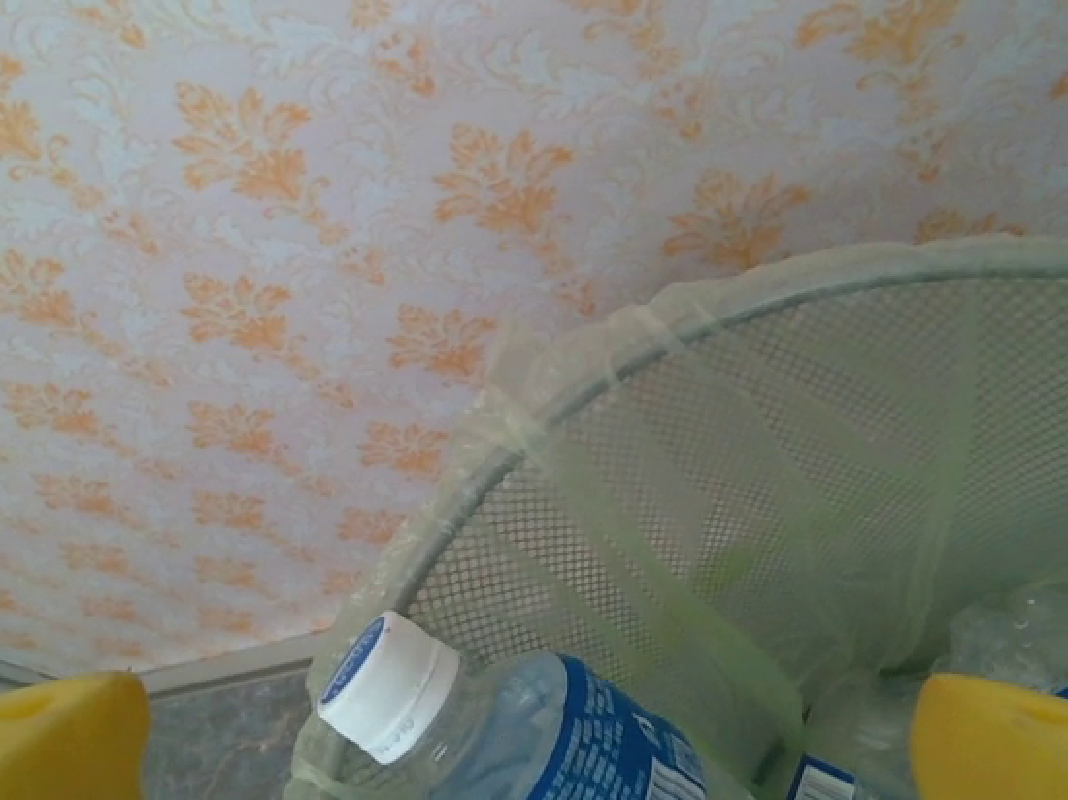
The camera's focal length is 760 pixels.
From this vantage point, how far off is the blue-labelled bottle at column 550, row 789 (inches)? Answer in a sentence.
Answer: Seen from the camera, the blue-labelled bottle at column 550, row 789 lies at a depth of 6.8 in.
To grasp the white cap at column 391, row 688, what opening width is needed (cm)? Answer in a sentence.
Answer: To fit around the white cap at column 391, row 688, the fingers should spread 2.7 cm.
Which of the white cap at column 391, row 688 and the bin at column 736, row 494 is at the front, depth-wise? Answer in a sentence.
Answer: Comparing how far the white cap at column 391, row 688 and the bin at column 736, row 494 are from the camera, the nearer is the white cap.
